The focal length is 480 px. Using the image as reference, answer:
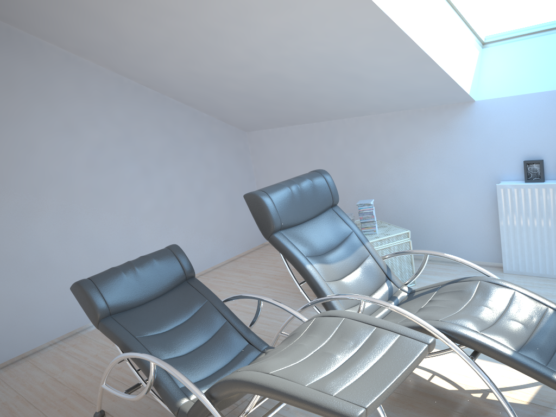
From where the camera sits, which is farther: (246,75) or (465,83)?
(246,75)

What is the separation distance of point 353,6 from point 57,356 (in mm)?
3657

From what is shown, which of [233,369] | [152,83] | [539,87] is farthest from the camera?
[152,83]

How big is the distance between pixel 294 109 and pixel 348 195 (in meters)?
1.11

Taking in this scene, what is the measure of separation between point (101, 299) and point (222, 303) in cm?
73

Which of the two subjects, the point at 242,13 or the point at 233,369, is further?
the point at 242,13

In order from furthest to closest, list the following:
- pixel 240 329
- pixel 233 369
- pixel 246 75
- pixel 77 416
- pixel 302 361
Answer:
pixel 246 75
pixel 77 416
pixel 240 329
pixel 233 369
pixel 302 361

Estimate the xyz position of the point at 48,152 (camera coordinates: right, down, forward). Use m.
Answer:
(-2.08, -0.51, 4.36)

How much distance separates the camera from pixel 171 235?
17.5ft

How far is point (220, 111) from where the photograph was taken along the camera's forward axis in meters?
5.45

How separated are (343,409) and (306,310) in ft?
8.21

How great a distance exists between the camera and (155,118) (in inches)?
203

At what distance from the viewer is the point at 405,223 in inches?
193

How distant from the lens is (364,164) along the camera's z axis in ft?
16.5

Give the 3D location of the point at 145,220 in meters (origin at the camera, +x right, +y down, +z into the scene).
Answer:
(-1.40, 0.12, 5.09)

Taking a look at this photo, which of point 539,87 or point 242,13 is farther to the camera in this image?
point 539,87

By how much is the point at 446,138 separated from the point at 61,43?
11.7 ft

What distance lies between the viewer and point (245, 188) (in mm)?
6110

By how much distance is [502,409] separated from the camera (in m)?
2.54

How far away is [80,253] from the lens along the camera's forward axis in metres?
4.59

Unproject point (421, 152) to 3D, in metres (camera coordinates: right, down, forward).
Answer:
(1.36, -0.53, 4.56)

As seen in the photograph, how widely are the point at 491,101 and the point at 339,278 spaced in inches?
84.1

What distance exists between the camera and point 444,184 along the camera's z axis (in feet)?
14.8
